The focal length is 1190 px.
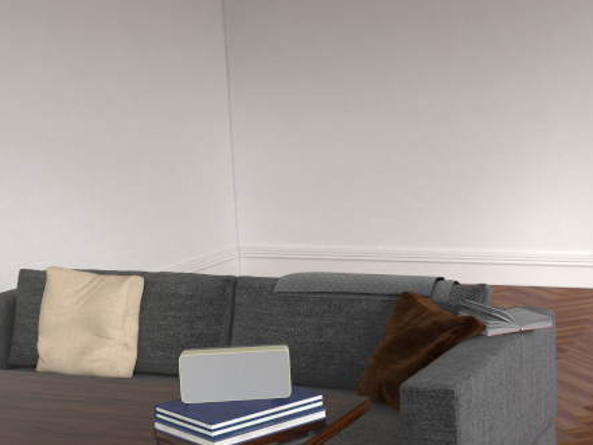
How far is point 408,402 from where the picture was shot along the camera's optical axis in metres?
3.68

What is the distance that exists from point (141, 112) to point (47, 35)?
1085 millimetres

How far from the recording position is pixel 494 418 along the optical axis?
3.96m

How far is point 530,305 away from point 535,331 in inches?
138

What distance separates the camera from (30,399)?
335 centimetres

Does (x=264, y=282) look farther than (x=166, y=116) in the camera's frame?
No

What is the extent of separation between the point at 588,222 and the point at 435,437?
5.00 metres

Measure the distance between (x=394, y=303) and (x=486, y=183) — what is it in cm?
415

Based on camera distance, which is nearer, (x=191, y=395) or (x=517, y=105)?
(x=191, y=395)

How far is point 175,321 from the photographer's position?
16.6ft

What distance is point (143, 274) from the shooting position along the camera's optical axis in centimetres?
523

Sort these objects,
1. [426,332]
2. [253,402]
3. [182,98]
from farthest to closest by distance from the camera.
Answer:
[182,98], [426,332], [253,402]

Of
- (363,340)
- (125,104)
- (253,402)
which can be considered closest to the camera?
(253,402)

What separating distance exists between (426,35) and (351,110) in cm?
82

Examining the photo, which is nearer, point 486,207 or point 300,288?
point 300,288

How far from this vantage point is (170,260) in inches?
343

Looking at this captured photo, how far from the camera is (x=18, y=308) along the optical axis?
17.9 ft

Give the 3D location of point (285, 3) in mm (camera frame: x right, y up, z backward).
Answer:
(-75, 1656, -9140)

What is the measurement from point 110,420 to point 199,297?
1947 millimetres

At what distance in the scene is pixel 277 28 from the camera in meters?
9.20

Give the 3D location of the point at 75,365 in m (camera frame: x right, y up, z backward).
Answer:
(-0.92, -0.60, -5.08)

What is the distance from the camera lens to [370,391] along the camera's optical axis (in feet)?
14.5

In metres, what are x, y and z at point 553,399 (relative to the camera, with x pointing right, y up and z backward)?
(1.03, -0.71, -4.68)
